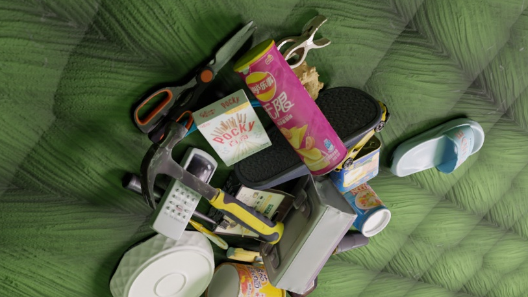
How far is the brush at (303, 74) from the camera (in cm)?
94.1
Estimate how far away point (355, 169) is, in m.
1.12
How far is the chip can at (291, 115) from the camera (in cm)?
89.9
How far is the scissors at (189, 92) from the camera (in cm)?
87.6
